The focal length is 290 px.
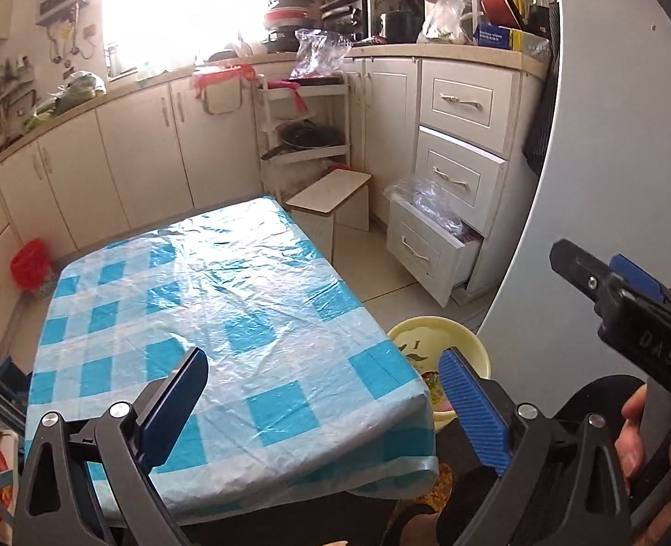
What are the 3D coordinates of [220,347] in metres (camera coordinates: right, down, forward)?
(-0.131, 0.086, 0.304)

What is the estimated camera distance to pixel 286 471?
199mm

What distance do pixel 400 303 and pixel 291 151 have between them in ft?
2.481

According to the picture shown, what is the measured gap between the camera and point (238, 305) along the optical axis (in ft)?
1.169

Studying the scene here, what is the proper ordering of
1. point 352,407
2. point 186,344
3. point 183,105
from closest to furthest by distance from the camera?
point 352,407 → point 186,344 → point 183,105

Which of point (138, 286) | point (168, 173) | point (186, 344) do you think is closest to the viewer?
point (186, 344)

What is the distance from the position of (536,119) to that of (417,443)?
70.4 cm

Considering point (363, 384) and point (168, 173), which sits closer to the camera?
point (363, 384)

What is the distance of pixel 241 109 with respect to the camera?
3.633 feet

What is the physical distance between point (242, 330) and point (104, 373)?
19.8 cm

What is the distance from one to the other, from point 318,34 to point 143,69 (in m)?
1.131

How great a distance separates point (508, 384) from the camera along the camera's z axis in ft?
1.783

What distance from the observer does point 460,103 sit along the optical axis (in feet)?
1.972

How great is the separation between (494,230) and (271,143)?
881mm

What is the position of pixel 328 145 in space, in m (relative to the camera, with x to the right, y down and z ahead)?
(-0.029, -0.561, 1.182)

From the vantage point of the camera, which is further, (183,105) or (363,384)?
(183,105)

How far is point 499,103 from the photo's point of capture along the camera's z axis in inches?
19.56

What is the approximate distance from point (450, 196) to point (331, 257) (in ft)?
1.493

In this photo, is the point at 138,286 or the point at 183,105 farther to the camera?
the point at 183,105

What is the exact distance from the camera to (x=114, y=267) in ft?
1.360

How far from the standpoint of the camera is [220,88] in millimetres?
913

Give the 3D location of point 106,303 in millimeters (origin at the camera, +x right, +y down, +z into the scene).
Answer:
(-362, 50, 348)

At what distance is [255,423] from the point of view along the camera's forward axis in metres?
0.235
